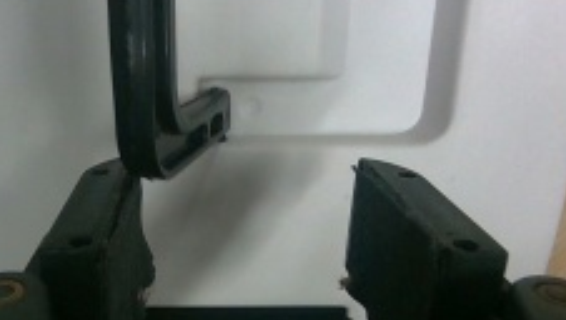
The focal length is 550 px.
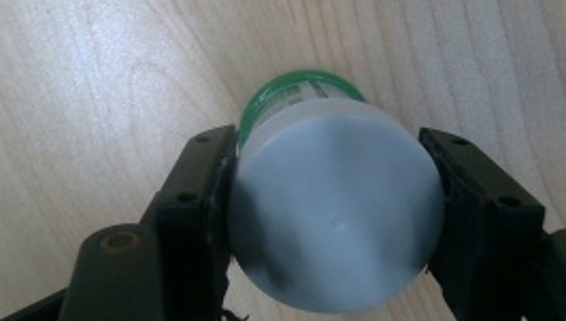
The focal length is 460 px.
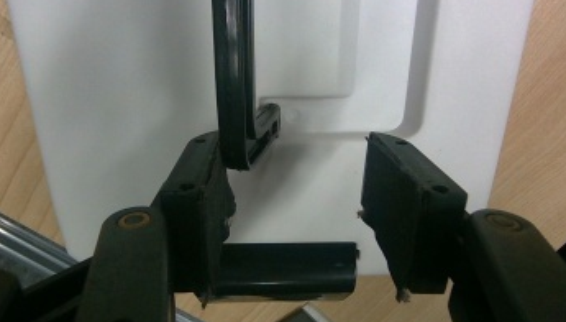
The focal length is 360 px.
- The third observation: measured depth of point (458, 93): 5.1 in
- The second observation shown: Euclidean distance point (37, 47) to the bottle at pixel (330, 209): 3.8 in
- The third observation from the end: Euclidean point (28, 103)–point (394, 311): 3.7 in
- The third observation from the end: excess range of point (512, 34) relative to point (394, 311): 1.8 in
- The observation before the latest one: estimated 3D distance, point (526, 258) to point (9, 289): 5.8 in
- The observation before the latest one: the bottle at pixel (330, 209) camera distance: 2.8 in
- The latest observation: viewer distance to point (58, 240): 6.5 in
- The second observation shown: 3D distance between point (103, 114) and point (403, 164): 3.6 in
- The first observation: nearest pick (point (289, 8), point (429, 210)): point (429, 210)
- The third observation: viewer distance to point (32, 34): 4.6 in
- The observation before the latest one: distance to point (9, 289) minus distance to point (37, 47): 1.0 in
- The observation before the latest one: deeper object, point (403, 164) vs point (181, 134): point (181, 134)
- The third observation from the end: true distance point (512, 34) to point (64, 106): 4.1 in
